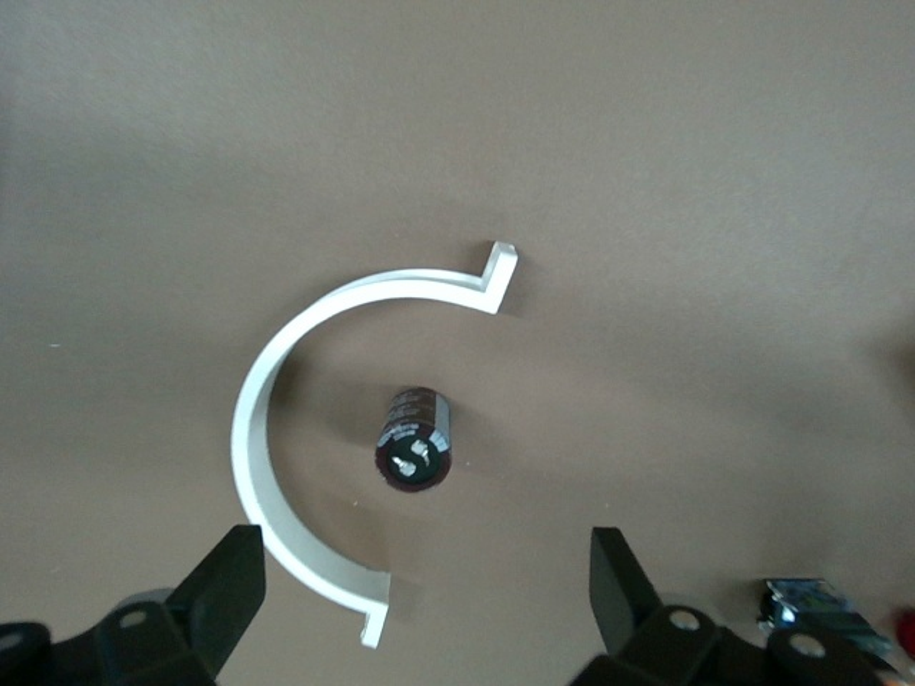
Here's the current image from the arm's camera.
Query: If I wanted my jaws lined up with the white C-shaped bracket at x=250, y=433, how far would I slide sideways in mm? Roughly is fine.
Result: 80 mm left
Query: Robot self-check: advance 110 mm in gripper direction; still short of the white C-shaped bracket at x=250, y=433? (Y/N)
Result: N
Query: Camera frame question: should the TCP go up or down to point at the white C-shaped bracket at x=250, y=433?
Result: Up
